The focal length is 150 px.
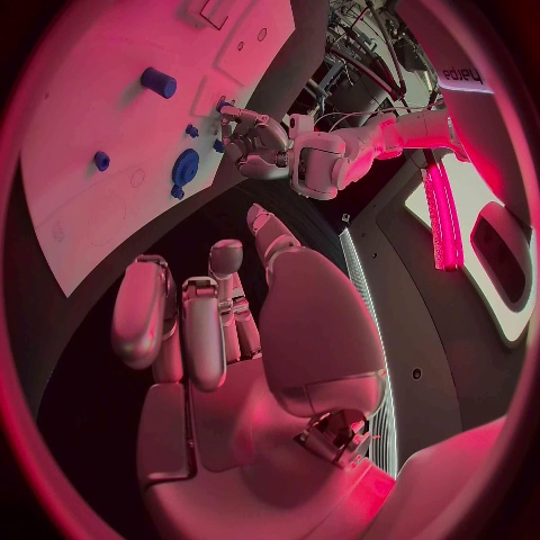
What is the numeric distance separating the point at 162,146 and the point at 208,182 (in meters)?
0.23

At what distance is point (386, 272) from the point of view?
155.6cm

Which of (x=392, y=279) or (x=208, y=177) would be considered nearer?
(x=208, y=177)

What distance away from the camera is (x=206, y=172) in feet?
1.08

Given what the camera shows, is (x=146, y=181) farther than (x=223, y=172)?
No

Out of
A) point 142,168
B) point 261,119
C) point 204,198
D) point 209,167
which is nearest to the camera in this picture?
point 142,168

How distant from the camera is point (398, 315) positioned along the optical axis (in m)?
1.20

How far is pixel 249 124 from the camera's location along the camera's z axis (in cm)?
20.0

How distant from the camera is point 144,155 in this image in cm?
13.7

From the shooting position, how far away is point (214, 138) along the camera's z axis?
26.2 centimetres

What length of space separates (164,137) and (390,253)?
7.608ft

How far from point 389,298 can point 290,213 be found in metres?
1.44

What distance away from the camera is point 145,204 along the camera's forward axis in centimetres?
19.3

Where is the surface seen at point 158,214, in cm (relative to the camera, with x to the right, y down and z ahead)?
(-20.9, -8.7, 24.4)

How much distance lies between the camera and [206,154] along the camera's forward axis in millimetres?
277

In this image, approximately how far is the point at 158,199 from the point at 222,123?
0.16 m

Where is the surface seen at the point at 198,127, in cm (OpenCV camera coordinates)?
(-11.3, -19.3, 19.9)
